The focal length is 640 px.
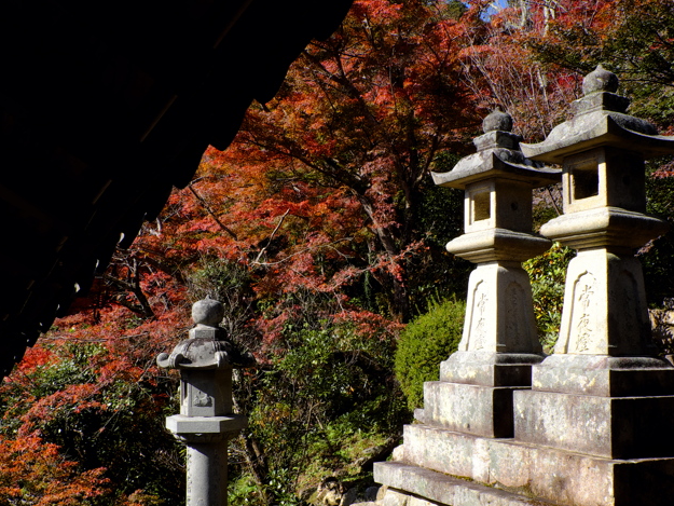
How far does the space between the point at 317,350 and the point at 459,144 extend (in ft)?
12.0

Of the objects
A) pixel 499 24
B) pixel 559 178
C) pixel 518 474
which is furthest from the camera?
pixel 499 24

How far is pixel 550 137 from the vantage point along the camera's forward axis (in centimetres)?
396

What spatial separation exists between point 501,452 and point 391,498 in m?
1.15

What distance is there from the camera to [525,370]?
13.5 ft

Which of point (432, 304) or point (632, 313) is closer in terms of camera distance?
point (632, 313)

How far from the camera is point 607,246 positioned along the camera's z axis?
357 centimetres

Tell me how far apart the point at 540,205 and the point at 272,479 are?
5.67 m

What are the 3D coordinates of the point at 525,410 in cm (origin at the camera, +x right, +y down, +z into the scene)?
(110, 91, 365)

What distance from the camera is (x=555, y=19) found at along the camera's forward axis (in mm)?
10833

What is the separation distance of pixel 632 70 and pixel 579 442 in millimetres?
7844

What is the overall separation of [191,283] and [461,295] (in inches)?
159

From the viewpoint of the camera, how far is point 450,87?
928 centimetres

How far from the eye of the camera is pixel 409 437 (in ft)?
14.7

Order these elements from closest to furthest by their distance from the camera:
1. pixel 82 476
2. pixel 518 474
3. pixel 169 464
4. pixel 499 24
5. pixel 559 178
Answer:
pixel 518 474
pixel 559 178
pixel 82 476
pixel 169 464
pixel 499 24

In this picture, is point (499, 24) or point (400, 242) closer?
point (400, 242)

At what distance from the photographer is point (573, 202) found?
3.86 m

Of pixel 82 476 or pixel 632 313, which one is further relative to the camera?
pixel 82 476

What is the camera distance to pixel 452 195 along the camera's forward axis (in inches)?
438

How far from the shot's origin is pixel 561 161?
3.98 m

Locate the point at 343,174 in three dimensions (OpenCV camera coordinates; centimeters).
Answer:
(10, -116, 955)

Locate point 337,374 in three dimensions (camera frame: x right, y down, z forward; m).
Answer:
(0.00, 1.65, 8.61)

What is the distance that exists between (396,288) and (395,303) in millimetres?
298
